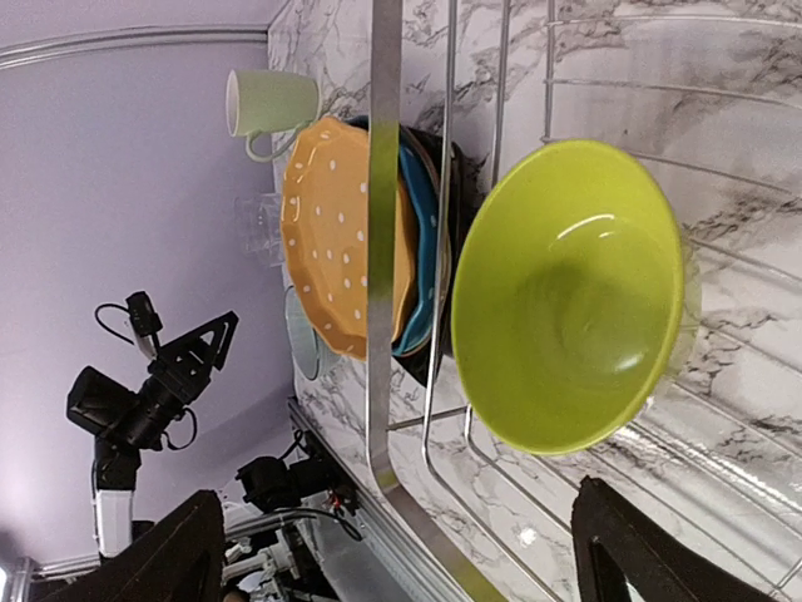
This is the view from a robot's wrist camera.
fingers to the blue plate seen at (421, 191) how far
(in m) Round it. Format: JSON -> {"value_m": 0.21}
What planar move lines the claw up with the lime green bowl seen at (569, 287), no forward motion in m? Round it. Format: JSON Use signs: + is left and up. -> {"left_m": -0.08, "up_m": 0.01}
How far ahead of the fingertips, along the gripper's axis, is the lime green bowl in m? Round it. Format: JSON -> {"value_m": 0.11}
